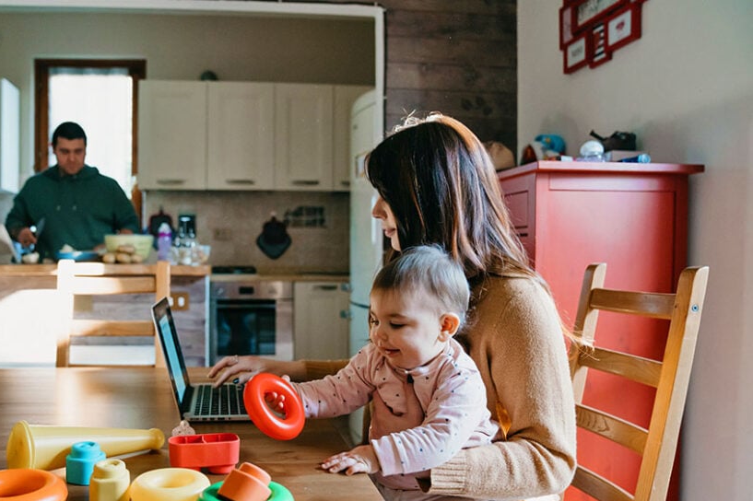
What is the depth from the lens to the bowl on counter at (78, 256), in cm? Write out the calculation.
Edges: (56, 255), (100, 255)
True span across the line of sight ≈ 19.7 cm
Span in pixels = 100 − 56 = 44 px
Focal length ≈ 730 px
Distance from the camera = focal length × true span ÷ span in pixels = 730 × 19.7 ÷ 44 = 326.8 cm
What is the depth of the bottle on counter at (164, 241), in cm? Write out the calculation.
Edges: (164, 222), (164, 260)
True span across the line of sight ≈ 22.7 cm
Span in pixels = 260 − 222 = 38 px
Distance from the camera = focal length × true span ÷ span in pixels = 730 × 22.7 ÷ 38 = 436.1 cm
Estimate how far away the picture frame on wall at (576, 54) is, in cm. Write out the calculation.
Edges: (585, 36), (564, 73)
True span across the line of sight ≈ 16.7 cm
Span in pixels = √((585 − 564)² + (73 − 36)²) = 43 px
Distance from the camera = focal length × true span ÷ span in pixels = 730 × 16.7 ÷ 43 = 283.5 cm
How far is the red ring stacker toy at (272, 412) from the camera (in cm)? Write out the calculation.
Edges: (274, 374), (274, 439)
True span across the line of sight ≈ 9.5 cm
Span in pixels = 439 − 374 = 65 px
Distance from the camera = focal length × true span ÷ span in pixels = 730 × 9.5 ÷ 65 = 106.7 cm
